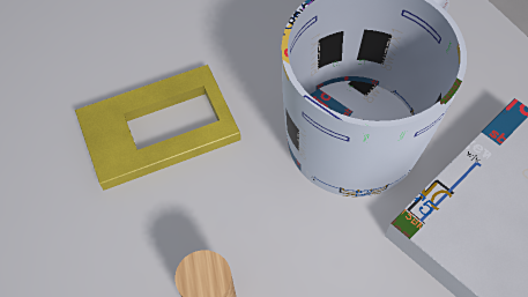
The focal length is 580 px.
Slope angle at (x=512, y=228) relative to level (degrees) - 0°
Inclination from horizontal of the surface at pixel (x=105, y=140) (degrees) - 0°
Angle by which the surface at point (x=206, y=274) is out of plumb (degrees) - 90°
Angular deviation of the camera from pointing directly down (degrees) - 31°
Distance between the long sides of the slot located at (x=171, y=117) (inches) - 1.1 inches
